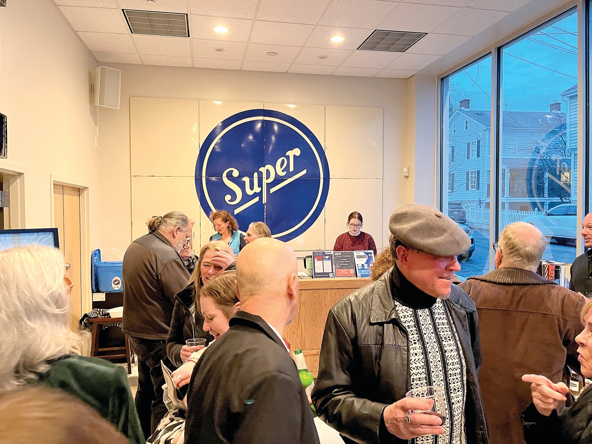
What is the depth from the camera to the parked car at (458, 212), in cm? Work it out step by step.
Edge pixels: (457, 201), (457, 222)
True span across the line of sight: about 32.2 cm
Apparent span = 222 - 201 = 21 px
Focal length: about 450 px
Distance = focal length * true span / apparent span = 450 * 32.2 / 21 = 690.0 cm
